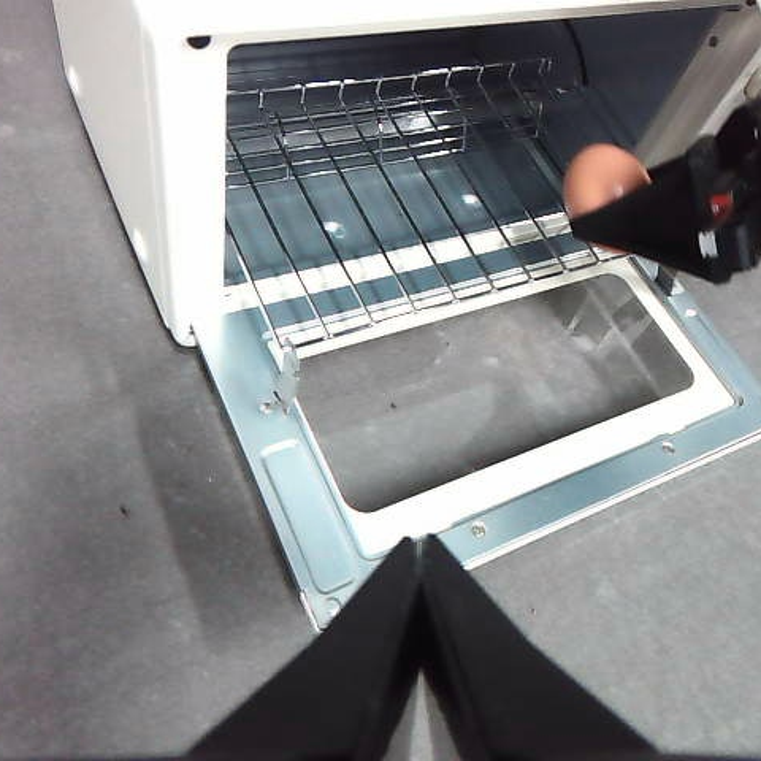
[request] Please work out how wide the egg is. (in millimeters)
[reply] about 40 mm
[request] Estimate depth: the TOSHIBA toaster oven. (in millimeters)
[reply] about 474 mm
